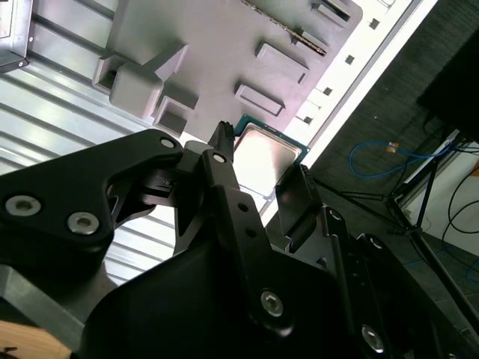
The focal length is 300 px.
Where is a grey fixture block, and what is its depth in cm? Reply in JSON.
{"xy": [270, 55], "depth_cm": 30.3}
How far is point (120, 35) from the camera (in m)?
0.30
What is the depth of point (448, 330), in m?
0.09
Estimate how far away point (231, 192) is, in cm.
9.4
